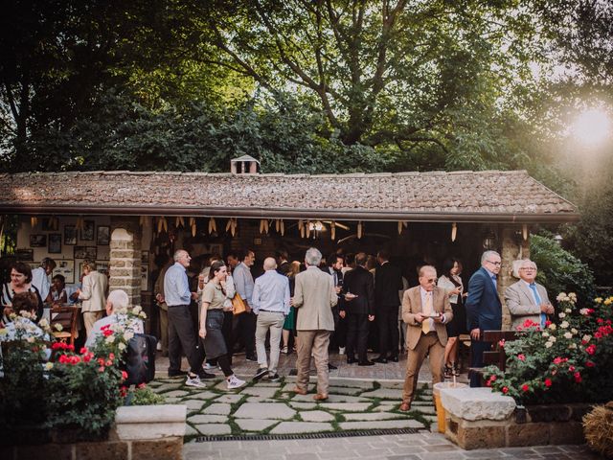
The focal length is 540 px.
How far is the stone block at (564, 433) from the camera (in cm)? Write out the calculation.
Edges: (549, 433), (583, 432)
True size ≈ 32.6 cm
Apparent size = √((583 - 549)² + (433 - 432)²) = 34 px
Distance from the camera = focal length × true size / apparent size = 540 × 32.6 / 34 = 517.8 cm
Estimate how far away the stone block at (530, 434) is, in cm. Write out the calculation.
Edges: (505, 435), (549, 432)
True size ≈ 41.1 cm
Apparent size = √((549 - 505)² + (435 - 432)²) = 44 px
Distance from the camera = focal length × true size / apparent size = 540 × 41.1 / 44 = 504.4 cm
